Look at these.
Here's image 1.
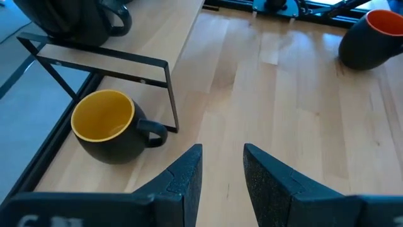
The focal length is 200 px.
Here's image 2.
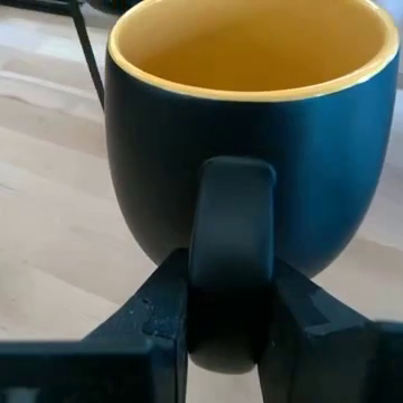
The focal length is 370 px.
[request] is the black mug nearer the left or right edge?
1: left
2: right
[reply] 2
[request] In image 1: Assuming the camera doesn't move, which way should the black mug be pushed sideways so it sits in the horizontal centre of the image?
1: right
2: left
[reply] 1
